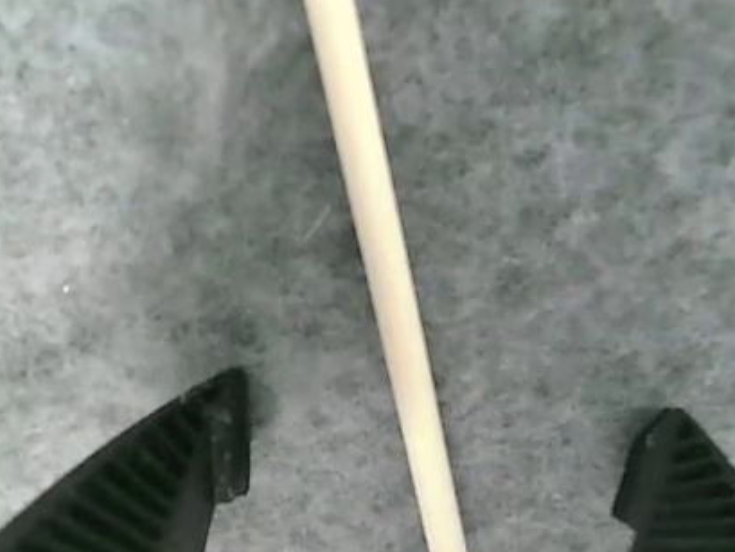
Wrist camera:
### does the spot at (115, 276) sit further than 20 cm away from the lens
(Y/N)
N

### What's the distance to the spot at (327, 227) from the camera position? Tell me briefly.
Depth: 10.7 cm.

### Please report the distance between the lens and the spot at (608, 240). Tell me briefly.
10.9 cm, roughly.

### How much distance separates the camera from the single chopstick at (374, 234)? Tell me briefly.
Looks like 10.5 cm.

